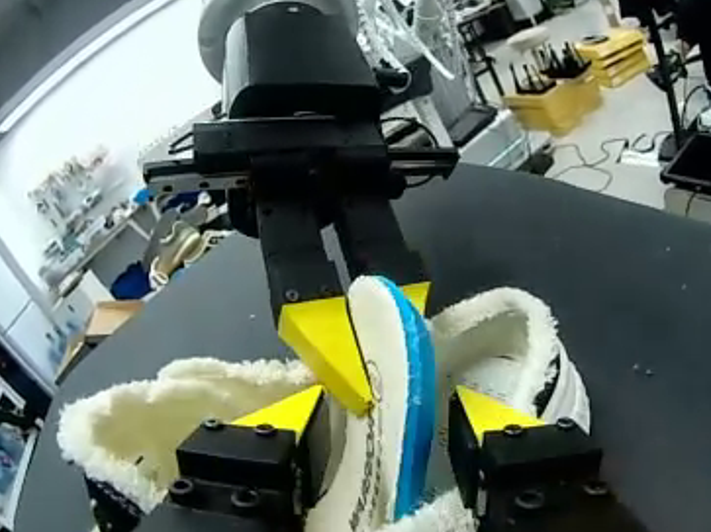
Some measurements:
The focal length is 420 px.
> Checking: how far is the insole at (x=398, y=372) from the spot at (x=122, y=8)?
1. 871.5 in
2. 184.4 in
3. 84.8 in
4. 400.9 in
2
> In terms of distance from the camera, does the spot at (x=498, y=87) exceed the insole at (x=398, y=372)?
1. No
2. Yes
2
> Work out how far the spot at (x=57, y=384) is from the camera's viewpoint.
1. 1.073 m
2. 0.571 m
1
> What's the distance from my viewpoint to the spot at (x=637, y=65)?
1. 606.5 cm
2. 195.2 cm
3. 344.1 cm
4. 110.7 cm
2
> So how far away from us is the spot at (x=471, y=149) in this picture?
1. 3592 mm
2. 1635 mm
2
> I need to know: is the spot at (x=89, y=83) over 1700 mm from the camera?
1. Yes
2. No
1
